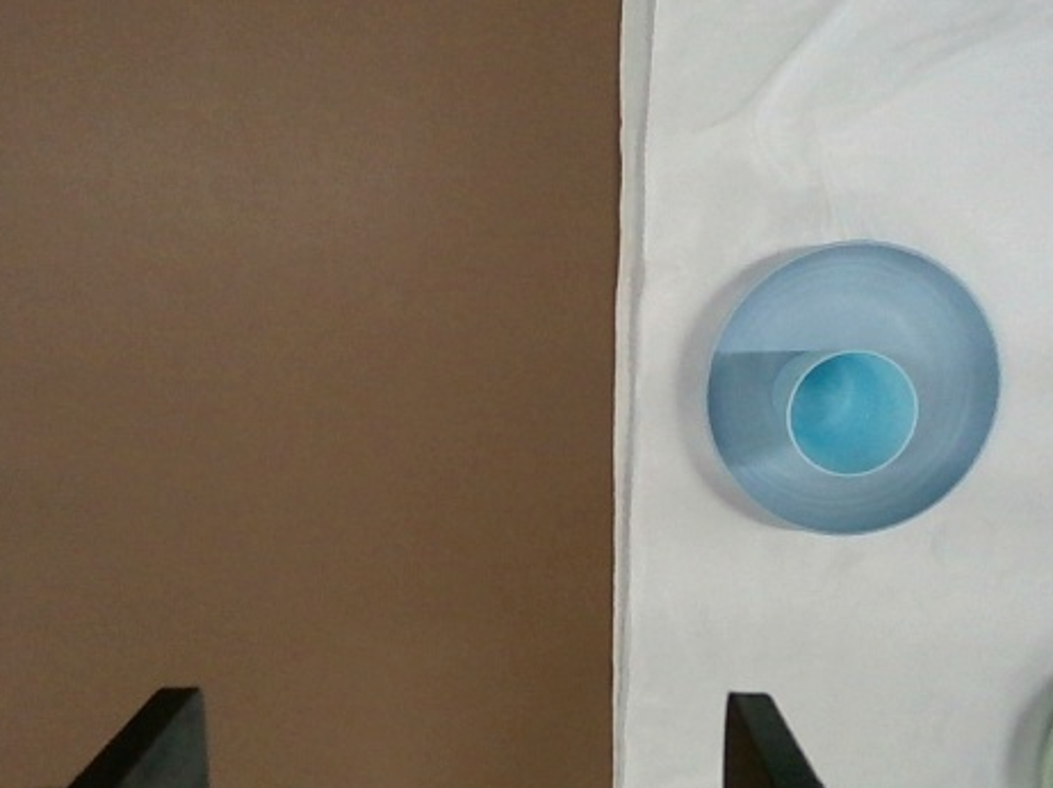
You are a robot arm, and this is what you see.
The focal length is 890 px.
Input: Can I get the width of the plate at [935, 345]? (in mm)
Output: Probably around 202 mm.
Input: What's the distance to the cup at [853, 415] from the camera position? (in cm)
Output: Estimated at 60.3 cm.
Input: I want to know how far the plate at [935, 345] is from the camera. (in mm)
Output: Around 598 mm.
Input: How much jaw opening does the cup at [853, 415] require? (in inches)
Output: 3.5 in
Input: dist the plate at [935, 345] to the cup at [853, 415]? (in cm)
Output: About 7.3 cm, straight-line.
